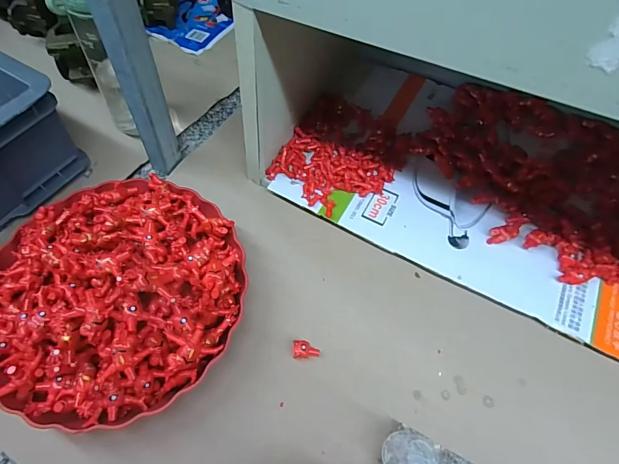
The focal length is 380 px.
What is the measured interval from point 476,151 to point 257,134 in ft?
0.908

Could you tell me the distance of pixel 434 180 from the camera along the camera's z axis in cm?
48.6

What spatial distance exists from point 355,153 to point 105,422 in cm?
38.7

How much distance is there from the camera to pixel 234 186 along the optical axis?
0.470 meters

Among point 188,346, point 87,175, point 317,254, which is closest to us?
point 188,346

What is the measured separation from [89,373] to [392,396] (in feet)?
0.871

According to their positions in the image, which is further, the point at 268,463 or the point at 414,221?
the point at 414,221

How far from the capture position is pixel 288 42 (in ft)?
1.770

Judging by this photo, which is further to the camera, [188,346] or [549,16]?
[188,346]

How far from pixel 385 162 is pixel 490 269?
0.170m

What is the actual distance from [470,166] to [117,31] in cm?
41.4

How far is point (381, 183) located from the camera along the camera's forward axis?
473mm

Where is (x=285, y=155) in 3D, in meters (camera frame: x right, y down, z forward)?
(-0.031, -0.097, 0.483)

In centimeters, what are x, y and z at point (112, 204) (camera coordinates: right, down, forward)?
(-20.8, -2.9, 38.5)

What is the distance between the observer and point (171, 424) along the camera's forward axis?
1.079 ft

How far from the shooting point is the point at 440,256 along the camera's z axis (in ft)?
1.413

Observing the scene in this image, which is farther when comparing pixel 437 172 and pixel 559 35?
pixel 437 172

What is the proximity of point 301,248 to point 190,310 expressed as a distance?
0.151 metres

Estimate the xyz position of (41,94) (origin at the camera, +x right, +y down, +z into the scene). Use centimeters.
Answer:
(-28.3, -14.6, 37.8)

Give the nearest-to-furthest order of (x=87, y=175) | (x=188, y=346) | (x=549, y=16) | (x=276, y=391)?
1. (x=549, y=16)
2. (x=188, y=346)
3. (x=276, y=391)
4. (x=87, y=175)

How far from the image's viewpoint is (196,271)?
1.106ft

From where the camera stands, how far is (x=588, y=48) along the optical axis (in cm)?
22.4

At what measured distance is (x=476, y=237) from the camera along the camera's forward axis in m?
0.446
